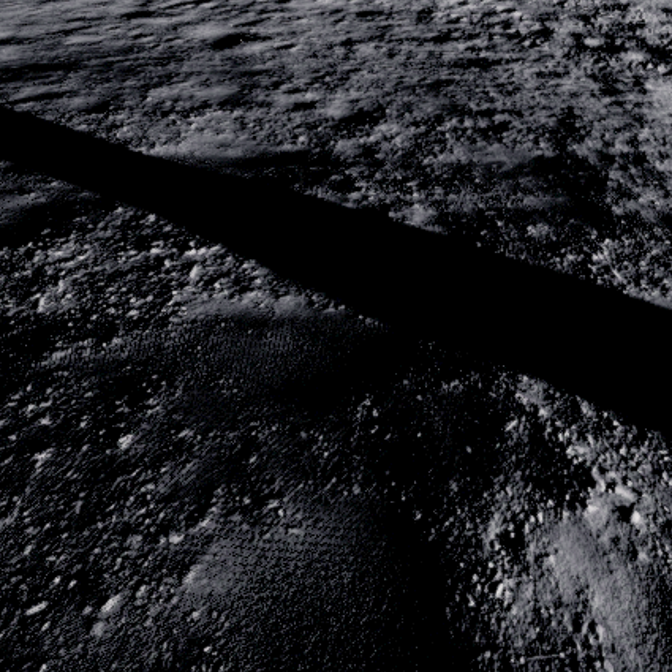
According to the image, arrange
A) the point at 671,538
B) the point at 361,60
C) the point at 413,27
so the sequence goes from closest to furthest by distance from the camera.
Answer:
the point at 671,538 < the point at 361,60 < the point at 413,27

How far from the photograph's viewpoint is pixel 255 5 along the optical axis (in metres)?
13.8

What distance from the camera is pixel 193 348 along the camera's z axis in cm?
321

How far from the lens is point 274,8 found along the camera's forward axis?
13815 millimetres

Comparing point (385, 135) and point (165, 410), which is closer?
point (165, 410)

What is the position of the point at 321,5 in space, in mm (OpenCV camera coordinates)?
(-451, -10295, 14565)

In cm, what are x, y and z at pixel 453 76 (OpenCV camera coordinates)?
(265, -592, 1098)

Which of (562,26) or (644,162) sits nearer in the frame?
(644,162)

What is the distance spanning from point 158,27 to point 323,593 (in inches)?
538

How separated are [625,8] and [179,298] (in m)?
24.1

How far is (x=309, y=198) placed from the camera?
554cm

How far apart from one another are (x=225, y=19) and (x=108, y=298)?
12.4 meters

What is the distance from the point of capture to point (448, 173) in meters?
6.98

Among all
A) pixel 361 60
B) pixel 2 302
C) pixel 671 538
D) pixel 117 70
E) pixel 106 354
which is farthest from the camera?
pixel 361 60

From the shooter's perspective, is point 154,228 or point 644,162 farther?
point 644,162

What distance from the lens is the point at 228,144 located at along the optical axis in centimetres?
680

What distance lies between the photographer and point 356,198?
577 centimetres

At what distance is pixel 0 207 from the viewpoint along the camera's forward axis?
4.39 meters

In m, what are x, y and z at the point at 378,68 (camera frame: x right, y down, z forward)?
(0.96, -6.06, 10.82)

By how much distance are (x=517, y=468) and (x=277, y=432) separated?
48.4 inches

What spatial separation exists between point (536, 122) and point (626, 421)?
25.2ft

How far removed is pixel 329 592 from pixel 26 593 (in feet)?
3.43

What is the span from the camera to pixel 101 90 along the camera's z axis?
7.79m
